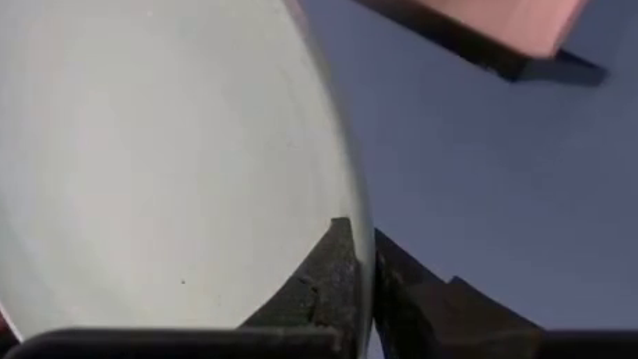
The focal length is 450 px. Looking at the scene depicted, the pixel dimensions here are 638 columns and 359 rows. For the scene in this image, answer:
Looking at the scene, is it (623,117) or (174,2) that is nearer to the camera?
(174,2)

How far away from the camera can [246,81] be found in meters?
0.119

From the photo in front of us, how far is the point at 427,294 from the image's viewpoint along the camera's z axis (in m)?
0.070

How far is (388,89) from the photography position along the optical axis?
0.386 m

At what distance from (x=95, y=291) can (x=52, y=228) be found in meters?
0.033

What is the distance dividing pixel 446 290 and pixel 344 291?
16 millimetres

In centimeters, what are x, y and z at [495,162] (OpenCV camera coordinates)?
(13.4, -1.3, 34.4)

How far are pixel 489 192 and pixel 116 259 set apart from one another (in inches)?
10.84

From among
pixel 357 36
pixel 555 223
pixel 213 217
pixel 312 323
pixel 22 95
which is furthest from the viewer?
pixel 357 36

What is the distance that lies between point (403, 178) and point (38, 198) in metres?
0.282

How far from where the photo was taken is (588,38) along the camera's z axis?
28.8cm

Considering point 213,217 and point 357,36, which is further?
point 357,36

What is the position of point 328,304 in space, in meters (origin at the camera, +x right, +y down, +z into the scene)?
(0.001, 0.018, 0.067)

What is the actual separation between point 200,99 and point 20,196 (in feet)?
0.354

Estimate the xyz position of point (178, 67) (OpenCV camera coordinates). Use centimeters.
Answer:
(-4.3, -3.4, 13.5)

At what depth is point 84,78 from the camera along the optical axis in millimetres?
158

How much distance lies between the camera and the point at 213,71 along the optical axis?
4.99 inches

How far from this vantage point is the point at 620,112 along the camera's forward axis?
0.284 metres

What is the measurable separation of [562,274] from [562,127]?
0.352 ft

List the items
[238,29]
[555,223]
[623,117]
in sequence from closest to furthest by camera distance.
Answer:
[238,29], [623,117], [555,223]

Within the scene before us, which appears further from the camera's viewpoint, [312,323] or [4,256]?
[4,256]

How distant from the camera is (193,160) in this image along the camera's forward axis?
0.144 metres

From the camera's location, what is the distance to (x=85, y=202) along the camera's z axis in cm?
17.9
